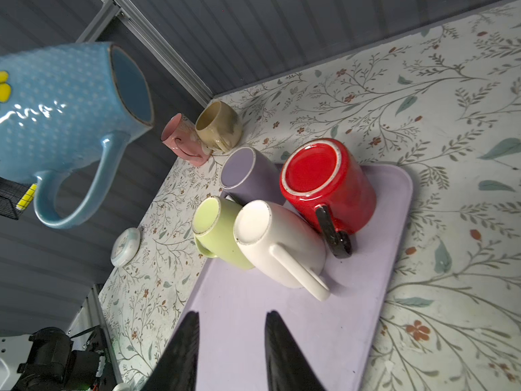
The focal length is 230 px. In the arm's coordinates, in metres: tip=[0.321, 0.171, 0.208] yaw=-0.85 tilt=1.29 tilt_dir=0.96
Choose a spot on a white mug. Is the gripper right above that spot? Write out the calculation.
White mug: at (276, 239)
Where the gripper would land: (361, 369)
Error right in the image ≈ -0.024 m
Error up in the image ≈ 0.097 m
Image right, in the arm's axes = (cos(yaw), sin(yaw)) = (cos(-0.85), sin(-0.85)) = (0.660, -0.751)
Image up, in the arm's axes = (-sin(yaw), cos(yaw)) = (0.751, 0.660)
Move = error right · image right + error up · image up = -0.024 · (0.660, -0.751) + 0.097 · (0.751, 0.660) = (0.057, 0.082) m
Target = tip + move = (0.321, 0.171) + (0.057, 0.082) = (0.378, 0.253) m
Length of the move = √(0.057² + 0.082²) = 0.100 m
Lined up (within 0.02 m)? 0.100 ≥ 0.02, so no
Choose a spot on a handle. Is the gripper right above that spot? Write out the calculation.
Handle: at (305, 276)
Where the gripper would land: (361, 369)
Error right in the image ≈ -0.014 m
Error up in the image ≈ 0.069 m
Image right, in the arm's axes = (cos(yaw), sin(yaw)) = (cos(-0.85), sin(-0.85)) = (0.660, -0.751)
Image up, in the arm's axes = (-sin(yaw), cos(yaw)) = (0.751, 0.660)
Move = error right · image right + error up · image up = -0.014 · (0.660, -0.751) + 0.069 · (0.751, 0.660) = (0.043, 0.056) m
Target = tip + move = (0.321, 0.171) + (0.043, 0.056) = (0.364, 0.227) m
Length of the move = √(0.043² + 0.056²) = 0.071 m
Lined up (within 0.02 m)? 0.071 ≥ 0.02, so no
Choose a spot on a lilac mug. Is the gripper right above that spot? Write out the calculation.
Lilac mug: at (249, 179)
Where the gripper would land: (361, 369)
Error right in the image ≈ -0.055 m
Error up in the image ≈ 0.204 m
Image right, in the arm's axes = (cos(yaw), sin(yaw)) = (cos(-0.85), sin(-0.85)) = (0.660, -0.751)
Image up, in the arm's axes = (-sin(yaw), cos(yaw)) = (0.751, 0.660)
Move = error right · image right + error up · image up = -0.055 · (0.660, -0.751) + 0.204 · (0.751, 0.660) = (0.117, 0.176) m
Target = tip + move = (0.321, 0.171) + (0.117, 0.176) = (0.438, 0.347) m
Length of the move = √(0.117² + 0.176²) = 0.211 m
Lined up (within 0.02 m)? 0.211 ≥ 0.02, so no
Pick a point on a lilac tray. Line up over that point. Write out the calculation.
Lilac tray: at (234, 297)
Where the gripper would land: (361, 369)
Error right in the image ≈ -0.154 m
Error up in the image ≈ 0.096 m
Image right, in the arm's axes = (cos(yaw), sin(yaw)) = (cos(-0.85), sin(-0.85)) = (0.660, -0.751)
Image up, in the arm's axes = (-sin(yaw), cos(yaw)) = (0.751, 0.660)
Move = error right · image right + error up · image up = -0.154 · (0.660, -0.751) + 0.096 · (0.751, 0.660) = (-0.030, 0.179) m
Target = tip + move = (0.321, 0.171) + (-0.030, 0.179) = (0.291, 0.350) m
Length of the move = √((-0.030)² + 0.179²) = 0.181 m
Already lined up (within 0.02 m)? 0.181 ≥ 0.02, so no
